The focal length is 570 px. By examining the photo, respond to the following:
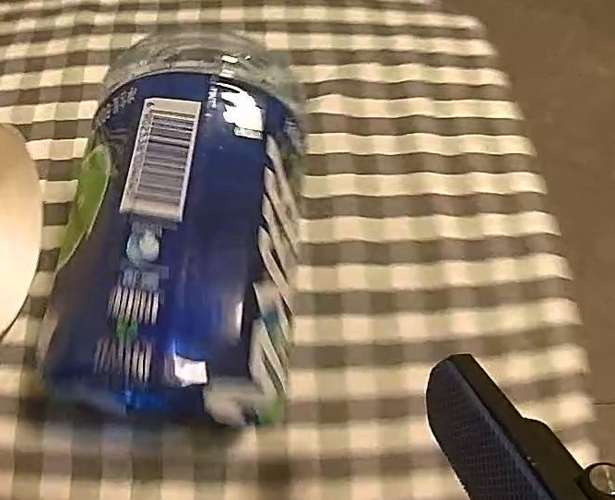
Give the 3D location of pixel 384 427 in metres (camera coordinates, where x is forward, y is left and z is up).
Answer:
(0.180, -0.027, -0.058)

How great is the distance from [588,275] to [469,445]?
2.650 ft

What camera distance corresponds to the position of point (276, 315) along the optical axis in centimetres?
14.2

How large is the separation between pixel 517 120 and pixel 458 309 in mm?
96

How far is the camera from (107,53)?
0.227 m

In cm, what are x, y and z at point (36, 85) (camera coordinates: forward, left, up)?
(21.7, 11.5, 7.0)

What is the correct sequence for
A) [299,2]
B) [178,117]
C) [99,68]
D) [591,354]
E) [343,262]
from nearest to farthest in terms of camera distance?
[178,117], [343,262], [99,68], [299,2], [591,354]

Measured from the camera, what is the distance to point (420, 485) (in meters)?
0.173

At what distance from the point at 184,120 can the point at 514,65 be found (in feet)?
3.146

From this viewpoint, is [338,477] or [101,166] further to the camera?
[338,477]

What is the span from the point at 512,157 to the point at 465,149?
0.022 metres

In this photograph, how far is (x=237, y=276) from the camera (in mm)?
134

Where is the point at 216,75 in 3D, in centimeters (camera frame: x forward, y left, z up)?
(14.8, 2.4, 4.7)

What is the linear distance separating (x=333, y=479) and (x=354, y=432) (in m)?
0.017

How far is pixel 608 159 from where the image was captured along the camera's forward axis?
0.892 meters

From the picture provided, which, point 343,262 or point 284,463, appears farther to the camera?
point 343,262

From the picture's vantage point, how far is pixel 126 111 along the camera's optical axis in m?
0.145

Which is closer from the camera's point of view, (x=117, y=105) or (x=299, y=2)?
(x=117, y=105)

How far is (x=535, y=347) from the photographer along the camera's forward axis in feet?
0.645

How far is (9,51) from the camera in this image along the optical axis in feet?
0.729

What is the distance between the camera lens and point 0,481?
155mm

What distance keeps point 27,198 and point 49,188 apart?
1.8 centimetres

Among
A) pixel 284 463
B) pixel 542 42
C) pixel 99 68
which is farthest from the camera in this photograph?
pixel 542 42
